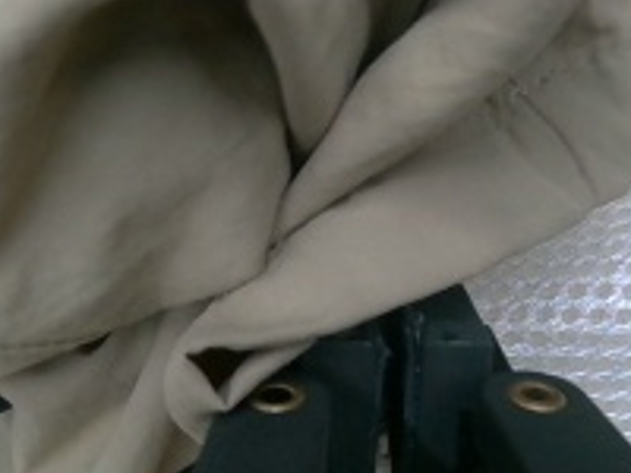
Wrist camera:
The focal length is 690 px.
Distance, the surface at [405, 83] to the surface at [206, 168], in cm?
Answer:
About 2.4 centimeters.
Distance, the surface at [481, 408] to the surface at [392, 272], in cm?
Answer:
About 1.8 centimeters.
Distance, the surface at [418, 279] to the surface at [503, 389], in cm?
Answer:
About 1.5 centimeters.
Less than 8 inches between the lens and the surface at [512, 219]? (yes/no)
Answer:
Yes.
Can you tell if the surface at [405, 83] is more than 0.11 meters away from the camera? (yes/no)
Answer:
No.
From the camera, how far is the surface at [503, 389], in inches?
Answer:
About 2.8 inches.
